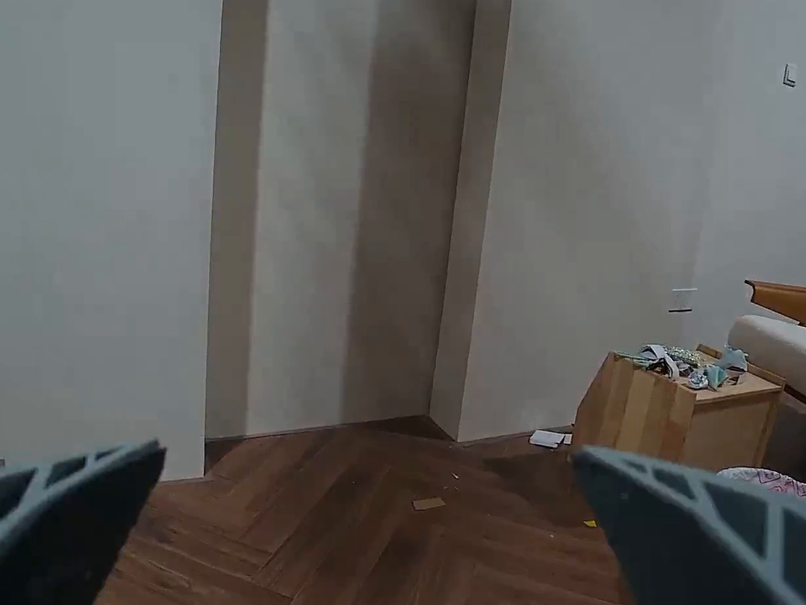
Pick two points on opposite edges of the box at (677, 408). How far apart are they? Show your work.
Real size: about 51.6 cm
Edges: (586, 393), (772, 424)
Size in the image = sqrt((772 - 586)^2 + (424 - 393)^2) = 189 px
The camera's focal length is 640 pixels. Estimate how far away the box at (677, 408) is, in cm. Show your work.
Depth = focal length * real size / size in the image = 640 * 51.6 / 189 = 174.7 cm
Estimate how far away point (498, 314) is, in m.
1.964
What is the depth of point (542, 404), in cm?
212.6
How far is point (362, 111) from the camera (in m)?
1.834
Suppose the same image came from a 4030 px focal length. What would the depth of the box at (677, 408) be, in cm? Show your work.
Depth = focal length * real size / size in the image = 4030 * 51.6 / 189 = 1100.3 cm
